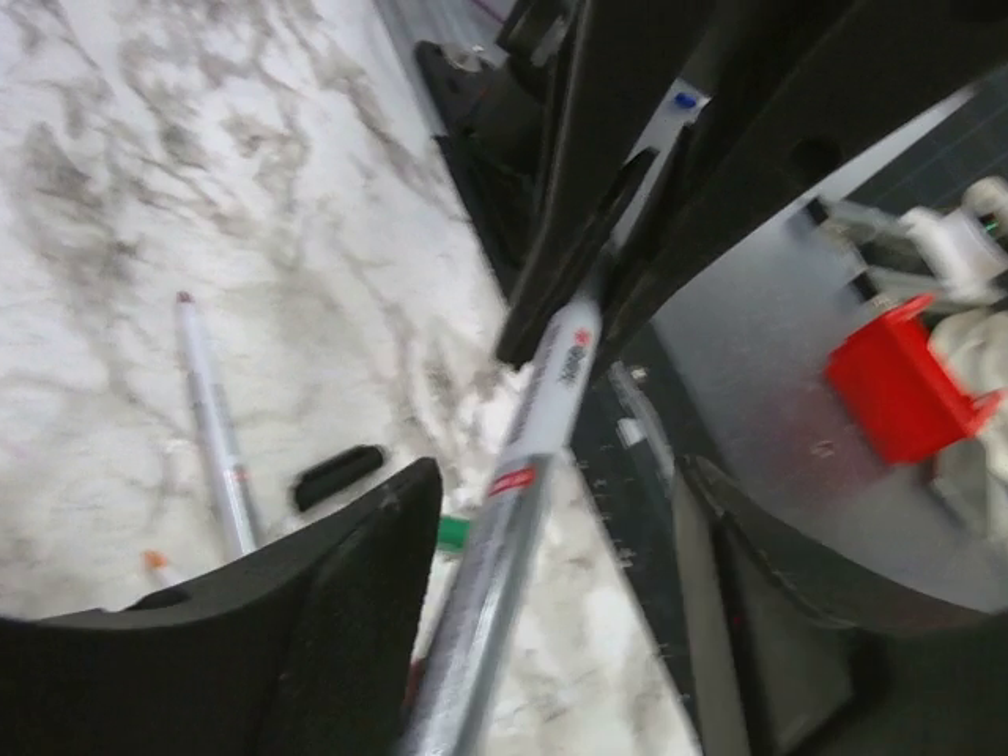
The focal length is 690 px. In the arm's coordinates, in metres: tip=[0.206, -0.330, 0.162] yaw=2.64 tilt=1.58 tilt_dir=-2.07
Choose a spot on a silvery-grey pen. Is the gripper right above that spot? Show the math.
Silvery-grey pen: at (227, 479)
Where the gripper would land: (555, 471)
Gap right in the picture ~ -0.054 m
Gap up in the picture ~ 0.053 m
Picture right, in the arm's axes = (cos(yaw), sin(yaw)) = (cos(2.64), sin(2.64)) = (-0.877, 0.481)
Picture up, in the arm's axes = (-sin(yaw), cos(yaw)) = (-0.481, -0.877)
Move = gap right * picture right + gap up * picture up = -0.054 * (-0.877, 0.481) + 0.053 * (-0.481, -0.877) = (0.022, -0.072) m
Target = tip + move = (0.206, -0.330) + (0.022, -0.072) = (0.228, -0.402) m
Distance to move = sqrt(0.022**2 + (-0.072)**2) = 0.075 m
Lined up (within 0.02 m)? 0.075 >= 0.02, so no
